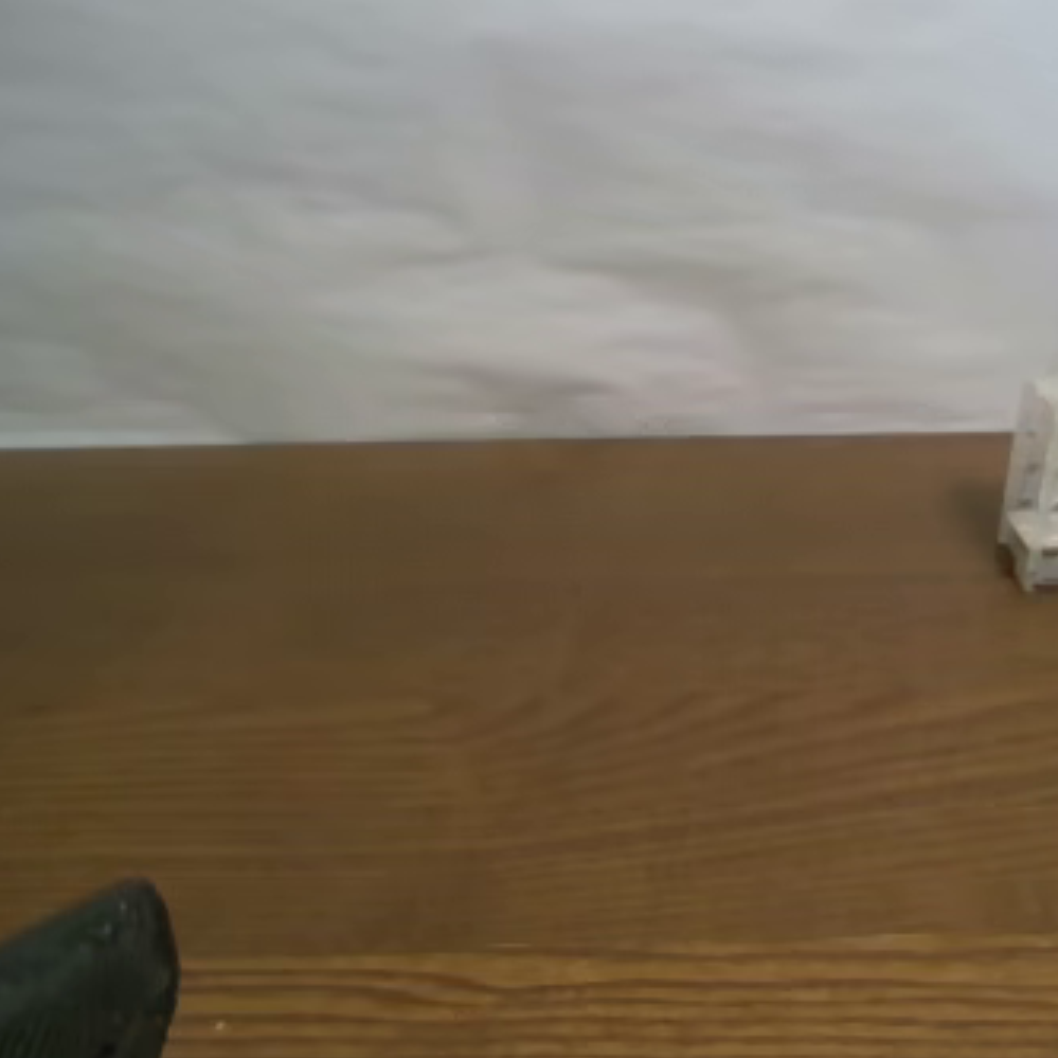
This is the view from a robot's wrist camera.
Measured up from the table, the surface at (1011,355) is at 4.8 cm.
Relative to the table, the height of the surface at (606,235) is 12.2 cm.
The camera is 25.6 cm above the table.
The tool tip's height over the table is 17.5 cm.
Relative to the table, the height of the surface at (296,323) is 7.5 cm.
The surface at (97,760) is 0.0 cm above the table.
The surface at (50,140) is 17.8 cm above the table.
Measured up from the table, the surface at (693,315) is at 7.5 cm.
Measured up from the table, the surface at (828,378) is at 3.4 cm.
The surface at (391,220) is 13.3 cm above the table.
